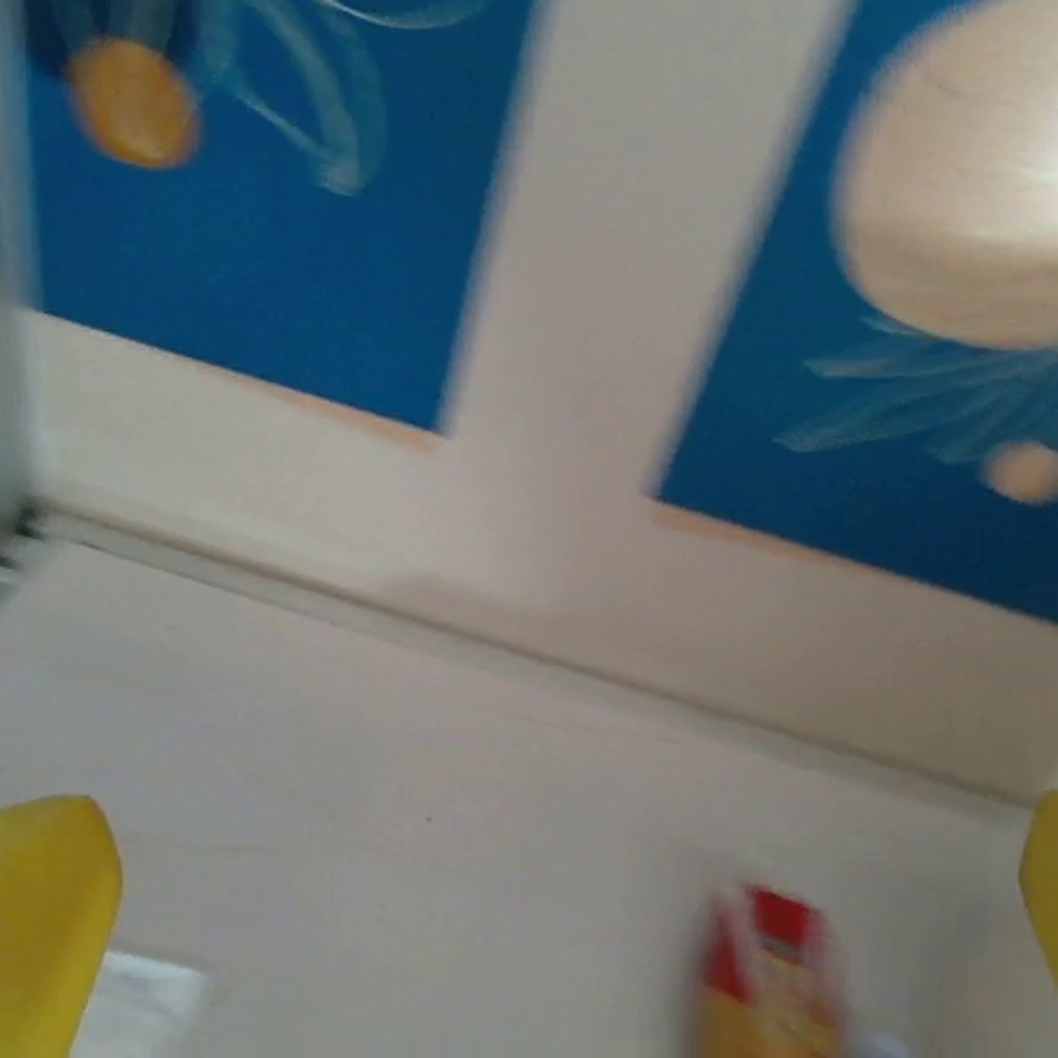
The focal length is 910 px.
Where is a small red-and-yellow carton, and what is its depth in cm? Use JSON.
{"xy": [771, 978], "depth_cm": 38.6}
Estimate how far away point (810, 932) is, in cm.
40.8
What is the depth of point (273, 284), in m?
0.49
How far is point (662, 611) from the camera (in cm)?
57.5
